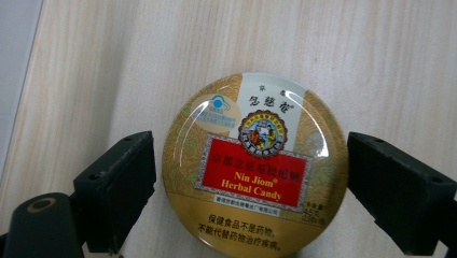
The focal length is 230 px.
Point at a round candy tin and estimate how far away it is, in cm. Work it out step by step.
Location: (254, 162)
Edges: (163, 165), (347, 165)
Span in the image = 347 − 163 = 184 px
Physical span ≈ 6.9 cm
Distance = focal length × physical span ÷ span in the image = 230 × 6.9 ÷ 184 = 8.6 cm
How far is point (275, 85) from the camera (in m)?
0.088
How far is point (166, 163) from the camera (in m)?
0.087
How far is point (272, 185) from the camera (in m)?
0.086
